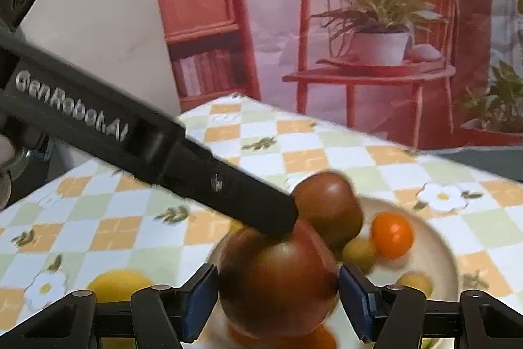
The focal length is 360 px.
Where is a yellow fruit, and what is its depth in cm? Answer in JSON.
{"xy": [358, 253], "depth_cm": 27.2}
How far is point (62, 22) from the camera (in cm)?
100.4
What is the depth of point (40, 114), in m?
0.074
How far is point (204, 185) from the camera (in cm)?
11.6
